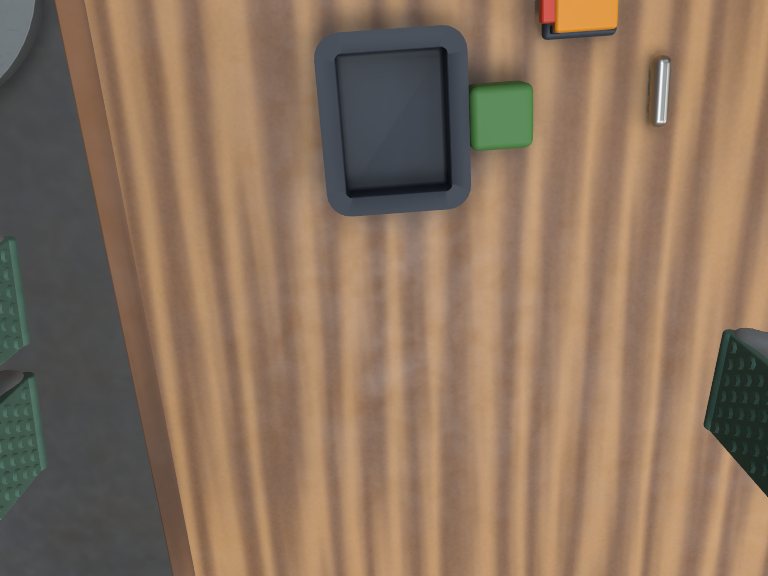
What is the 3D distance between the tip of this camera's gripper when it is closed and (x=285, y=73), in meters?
0.57

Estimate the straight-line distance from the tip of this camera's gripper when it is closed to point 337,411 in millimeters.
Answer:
655

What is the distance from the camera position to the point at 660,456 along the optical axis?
0.85m

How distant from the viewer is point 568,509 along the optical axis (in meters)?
0.87

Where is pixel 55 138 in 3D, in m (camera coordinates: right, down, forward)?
(-0.675, -0.307, 1.483)

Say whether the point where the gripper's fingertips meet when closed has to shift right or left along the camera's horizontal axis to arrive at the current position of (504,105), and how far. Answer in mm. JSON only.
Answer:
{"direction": "right", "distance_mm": 113}

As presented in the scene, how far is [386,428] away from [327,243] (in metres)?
0.23

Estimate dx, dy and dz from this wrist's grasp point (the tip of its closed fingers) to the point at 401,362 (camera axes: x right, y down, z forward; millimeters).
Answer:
(21, 63, 624)

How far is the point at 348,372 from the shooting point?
800mm

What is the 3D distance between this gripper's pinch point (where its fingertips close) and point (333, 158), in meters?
0.53

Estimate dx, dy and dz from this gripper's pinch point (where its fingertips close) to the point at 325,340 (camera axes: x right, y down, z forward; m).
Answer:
(-0.062, 0.038, 0.612)

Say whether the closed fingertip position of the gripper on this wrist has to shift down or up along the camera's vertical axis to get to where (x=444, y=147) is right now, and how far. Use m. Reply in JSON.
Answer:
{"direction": "up", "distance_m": 0.159}

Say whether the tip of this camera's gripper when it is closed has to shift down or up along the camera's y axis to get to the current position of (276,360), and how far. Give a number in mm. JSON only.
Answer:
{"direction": "down", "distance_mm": 60}

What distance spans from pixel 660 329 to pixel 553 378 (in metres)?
0.13

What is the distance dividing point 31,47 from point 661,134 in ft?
4.07

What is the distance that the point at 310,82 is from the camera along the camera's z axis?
0.69 meters

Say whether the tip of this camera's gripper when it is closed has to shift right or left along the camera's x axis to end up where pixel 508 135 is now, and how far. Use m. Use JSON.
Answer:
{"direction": "right", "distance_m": 0.119}

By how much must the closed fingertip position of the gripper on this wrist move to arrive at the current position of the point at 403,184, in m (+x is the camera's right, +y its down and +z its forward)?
(0.022, -0.124, 0.552)

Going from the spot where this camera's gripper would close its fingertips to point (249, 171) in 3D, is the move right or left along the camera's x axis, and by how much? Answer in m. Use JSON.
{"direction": "left", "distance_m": 0.133}

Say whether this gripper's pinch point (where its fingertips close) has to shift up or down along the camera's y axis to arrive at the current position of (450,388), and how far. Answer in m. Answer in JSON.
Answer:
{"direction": "down", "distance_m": 0.094}
